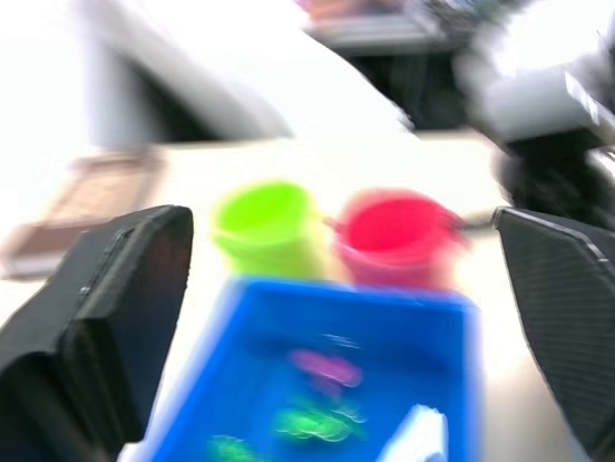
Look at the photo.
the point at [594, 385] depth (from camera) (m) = 0.064
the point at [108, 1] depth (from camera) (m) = 0.776
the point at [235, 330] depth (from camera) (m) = 0.339
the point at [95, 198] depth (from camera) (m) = 0.707
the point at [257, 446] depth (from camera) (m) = 0.303
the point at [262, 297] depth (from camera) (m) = 0.356
